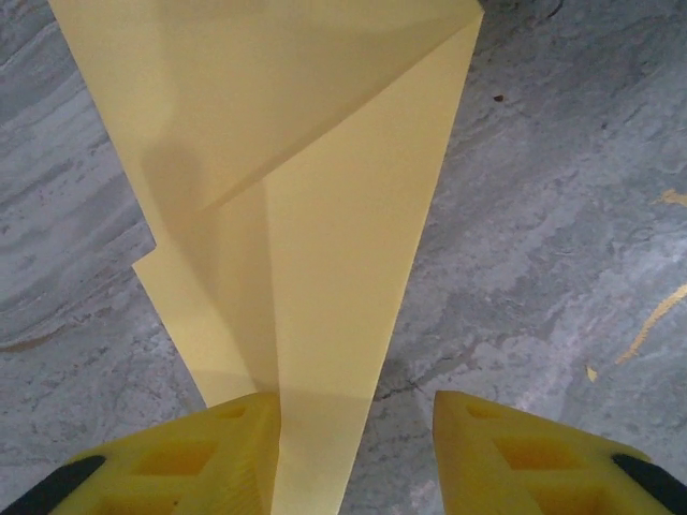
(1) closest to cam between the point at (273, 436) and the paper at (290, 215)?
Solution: The point at (273, 436).
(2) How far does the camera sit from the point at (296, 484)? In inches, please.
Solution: Around 4.4 in.
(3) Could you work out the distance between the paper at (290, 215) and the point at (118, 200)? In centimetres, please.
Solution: Around 5.1 cm.
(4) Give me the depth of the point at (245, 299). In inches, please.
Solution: Around 4.5 in.
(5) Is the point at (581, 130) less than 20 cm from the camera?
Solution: Yes.
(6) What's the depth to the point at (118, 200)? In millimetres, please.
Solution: Around 119 mm.
